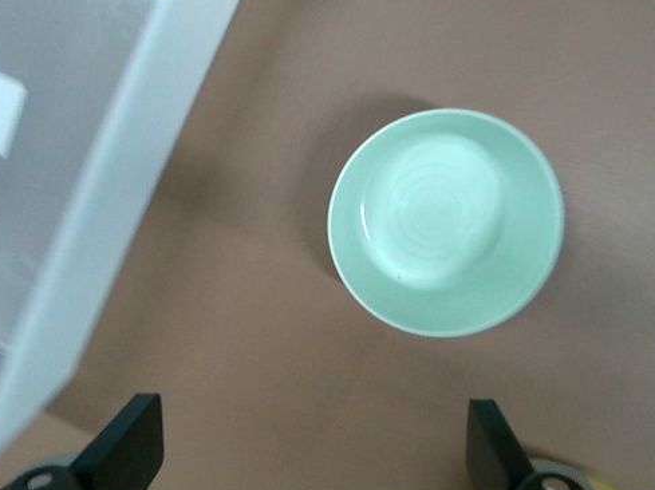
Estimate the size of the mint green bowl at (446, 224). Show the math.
Real span: about 12.9 cm
Edge pixels: (328, 222), (563, 222)
Apparent span = 563 - 328 = 235 px
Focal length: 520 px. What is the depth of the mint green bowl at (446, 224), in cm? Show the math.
Depth = focal length * real span / apparent span = 520 * 12.9 / 235 = 28.5 cm
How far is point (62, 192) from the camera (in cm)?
32.0
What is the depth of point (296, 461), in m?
0.350
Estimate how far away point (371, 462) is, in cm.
34.8
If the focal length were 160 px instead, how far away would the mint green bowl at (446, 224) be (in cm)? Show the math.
Depth = focal length * real span / apparent span = 160 * 12.9 / 235 = 8.8 cm
